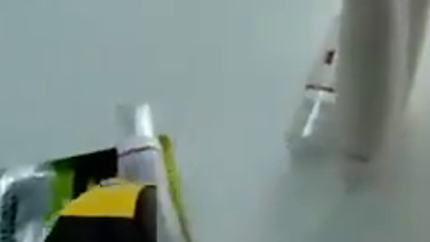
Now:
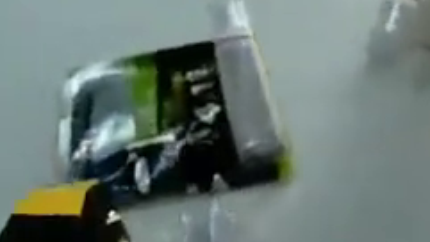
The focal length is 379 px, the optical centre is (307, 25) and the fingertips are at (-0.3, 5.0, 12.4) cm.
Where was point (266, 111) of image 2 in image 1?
[167, 229]
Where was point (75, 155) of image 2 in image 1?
out of view
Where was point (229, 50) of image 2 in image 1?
[130, 163]
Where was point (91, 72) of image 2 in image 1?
[17, 173]
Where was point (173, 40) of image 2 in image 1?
[90, 143]
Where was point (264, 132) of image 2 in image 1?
out of view
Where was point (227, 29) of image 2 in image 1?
[132, 138]
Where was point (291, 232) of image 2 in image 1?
out of view
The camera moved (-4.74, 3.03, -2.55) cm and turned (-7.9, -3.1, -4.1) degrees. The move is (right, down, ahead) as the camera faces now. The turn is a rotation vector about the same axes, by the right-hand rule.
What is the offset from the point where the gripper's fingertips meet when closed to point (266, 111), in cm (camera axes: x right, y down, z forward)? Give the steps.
Same point in image 1: (167, 229)
Lens distortion: too large to triangulate
Estimated depth ≈ 20.8 cm
Right of the camera = (x − centre x) × depth / focal length = (266 − 307) × 20.8 / 379 = -2.3 cm
Down from the camera = (y − centre y) × depth / focal length = (111 − 25) × 20.8 / 379 = 4.7 cm
From the fingertips = (right, down, depth) − fingertips = (-2.3, 4.7, 20.8) − (-0.3, 5.0, 12.4) = (-2.0, -0.3, 8.4) cm
Would the fingertips close on that exact spot? no
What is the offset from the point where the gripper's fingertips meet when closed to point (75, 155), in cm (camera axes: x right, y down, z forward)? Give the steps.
Same point in image 1: out of view, so can't triangulate
Estimated depth ≈ 21.0 cm
Right of the camera ≈ -15.7 cm
Down from the camera ≈ 8.8 cm
From the fingertips = (right, down, depth) − fingertips = (-15.7, 8.8, 21.0) − (-0.3, 5.0, 12.4) = (-15.4, 3.8, 8.6) cm
Would the fingertips close on that exact spot? no
